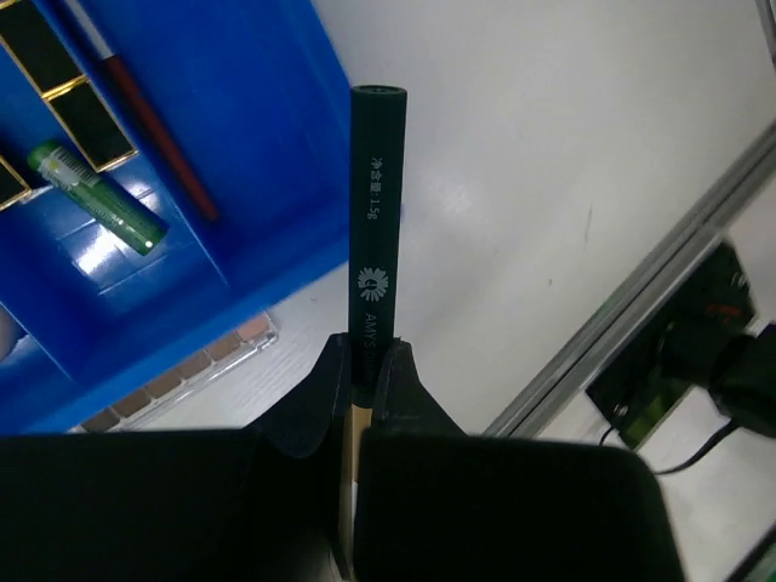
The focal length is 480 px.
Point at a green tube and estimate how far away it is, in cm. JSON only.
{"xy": [96, 198], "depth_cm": 23.6}
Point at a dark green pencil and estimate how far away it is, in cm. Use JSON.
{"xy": [370, 230], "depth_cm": 11.6}
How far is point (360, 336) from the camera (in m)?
0.13
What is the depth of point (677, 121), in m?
0.39
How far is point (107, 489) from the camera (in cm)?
3.2
